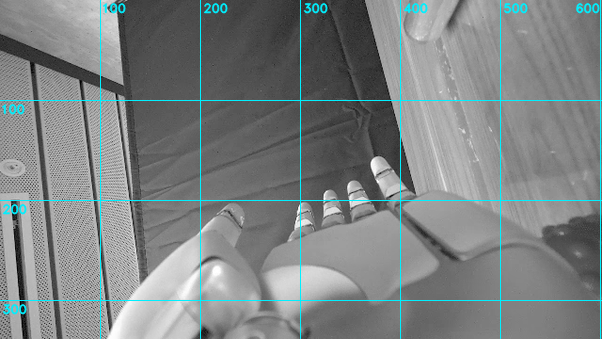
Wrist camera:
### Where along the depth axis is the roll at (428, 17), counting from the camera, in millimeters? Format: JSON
{"result_mm": 211}

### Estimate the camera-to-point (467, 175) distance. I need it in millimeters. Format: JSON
{"result_mm": 265}

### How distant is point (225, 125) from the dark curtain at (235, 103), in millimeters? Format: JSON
{"result_mm": 68}

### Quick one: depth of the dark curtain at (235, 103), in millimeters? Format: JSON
{"result_mm": 636}

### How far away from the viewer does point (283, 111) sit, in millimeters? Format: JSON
{"result_mm": 587}

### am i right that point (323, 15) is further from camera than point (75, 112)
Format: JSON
{"result": false}

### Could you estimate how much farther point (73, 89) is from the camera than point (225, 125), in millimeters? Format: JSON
{"result_mm": 595}

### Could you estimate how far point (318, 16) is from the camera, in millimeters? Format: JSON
{"result_mm": 583}

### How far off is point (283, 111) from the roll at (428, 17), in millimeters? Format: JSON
{"result_mm": 412}

